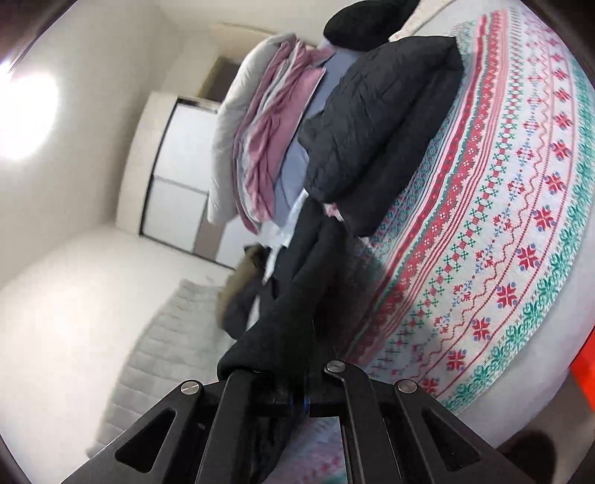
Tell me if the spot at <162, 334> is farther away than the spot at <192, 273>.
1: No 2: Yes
1
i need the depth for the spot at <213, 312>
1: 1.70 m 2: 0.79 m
1
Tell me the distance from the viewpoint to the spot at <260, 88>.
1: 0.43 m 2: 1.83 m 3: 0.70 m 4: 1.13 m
3
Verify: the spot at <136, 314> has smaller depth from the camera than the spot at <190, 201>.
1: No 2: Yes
2
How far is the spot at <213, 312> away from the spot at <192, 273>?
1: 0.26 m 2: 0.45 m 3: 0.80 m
3
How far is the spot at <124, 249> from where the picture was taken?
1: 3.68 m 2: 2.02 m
2
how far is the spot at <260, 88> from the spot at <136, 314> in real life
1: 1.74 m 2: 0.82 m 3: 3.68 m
1
